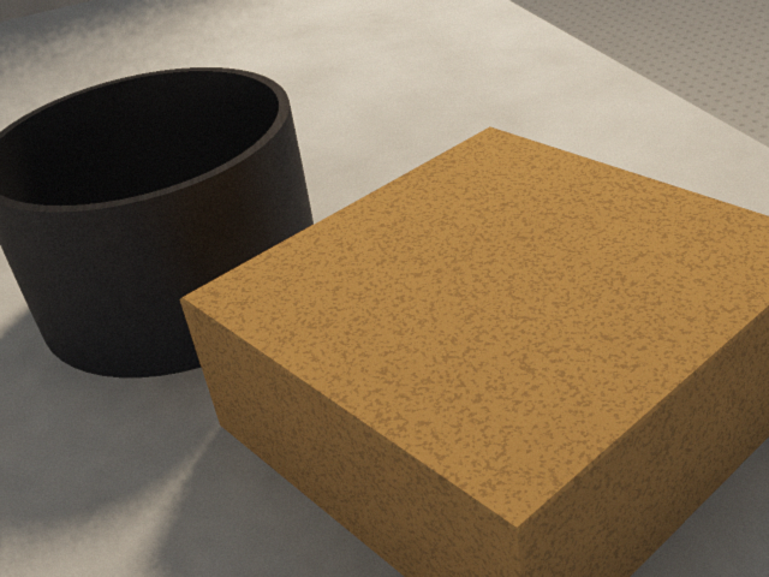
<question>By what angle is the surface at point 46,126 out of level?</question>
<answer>~90 deg</answer>
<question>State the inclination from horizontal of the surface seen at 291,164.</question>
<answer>~90 deg</answer>
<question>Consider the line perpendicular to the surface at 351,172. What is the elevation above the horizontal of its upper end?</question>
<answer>~90 deg</answer>
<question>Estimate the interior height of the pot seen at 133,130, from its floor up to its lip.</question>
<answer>~75mm</answer>
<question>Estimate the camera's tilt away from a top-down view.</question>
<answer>~56 deg</answer>
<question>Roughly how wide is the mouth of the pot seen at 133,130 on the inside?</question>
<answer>~121mm</answer>
